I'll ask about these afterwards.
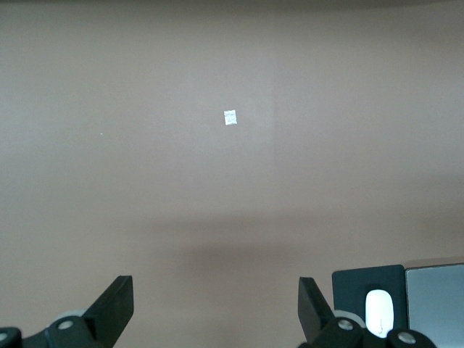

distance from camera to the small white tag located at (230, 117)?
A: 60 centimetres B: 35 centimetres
A

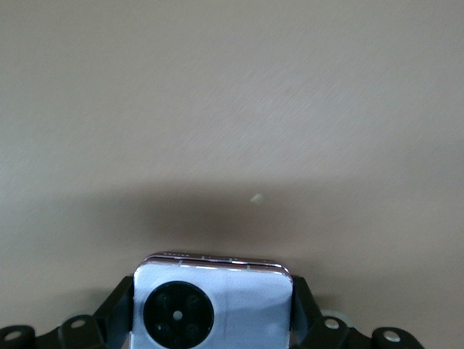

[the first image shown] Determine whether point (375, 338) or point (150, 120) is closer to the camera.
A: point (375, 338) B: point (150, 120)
A

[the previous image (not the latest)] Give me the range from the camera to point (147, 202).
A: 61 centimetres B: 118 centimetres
A

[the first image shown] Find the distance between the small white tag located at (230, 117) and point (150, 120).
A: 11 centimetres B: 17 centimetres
B

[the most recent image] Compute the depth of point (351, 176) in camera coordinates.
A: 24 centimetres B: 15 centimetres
B

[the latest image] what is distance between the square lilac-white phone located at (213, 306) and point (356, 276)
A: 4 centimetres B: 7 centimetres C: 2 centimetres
B

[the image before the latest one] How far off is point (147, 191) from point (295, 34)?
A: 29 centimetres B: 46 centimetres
B

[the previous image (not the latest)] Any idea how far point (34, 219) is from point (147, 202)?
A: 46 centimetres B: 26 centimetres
B

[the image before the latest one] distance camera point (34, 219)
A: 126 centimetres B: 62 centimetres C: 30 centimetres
B

